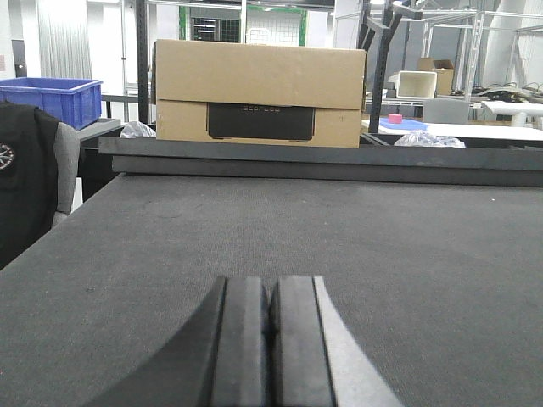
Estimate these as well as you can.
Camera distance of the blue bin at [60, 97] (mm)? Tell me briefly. The blue bin at [60, 97] appears at a camera distance of 1476mm.
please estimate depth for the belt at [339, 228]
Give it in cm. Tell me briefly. In this image, the depth of the belt at [339, 228] is roughly 64.2cm.
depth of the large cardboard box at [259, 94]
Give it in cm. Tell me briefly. In this image, the depth of the large cardboard box at [259, 94] is roughly 93.5cm.
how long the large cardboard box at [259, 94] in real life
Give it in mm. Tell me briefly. At full length, the large cardboard box at [259, 94] measures close to 471mm.
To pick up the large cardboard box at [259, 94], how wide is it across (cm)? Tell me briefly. The estimated width of the large cardboard box at [259, 94] is 21.6cm.
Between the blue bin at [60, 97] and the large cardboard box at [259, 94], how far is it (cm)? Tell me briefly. The large cardboard box at [259, 94] and the blue bin at [60, 97] are 88.9cm apart.
